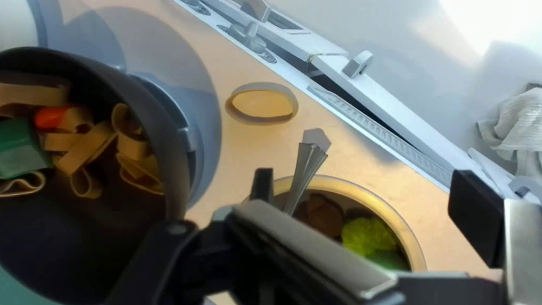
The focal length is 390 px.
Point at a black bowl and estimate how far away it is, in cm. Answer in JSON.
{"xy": [73, 252], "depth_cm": 29.1}
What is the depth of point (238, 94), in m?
0.287
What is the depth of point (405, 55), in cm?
67.9
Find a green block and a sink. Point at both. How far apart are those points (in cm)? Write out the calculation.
Green block: at (11, 146), depth ≈ 26.1 cm
Sink: at (375, 204), depth ≈ 28.0 cm
Gap in the image plane ≈ 25.2 cm
Depth gap = 28.0 − 26.1 = 1.9 cm
Distance = √(gap in the image plane² + depth gap²) = √(25.2² + 1.9²) = 25.3 cm
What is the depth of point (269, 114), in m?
0.287
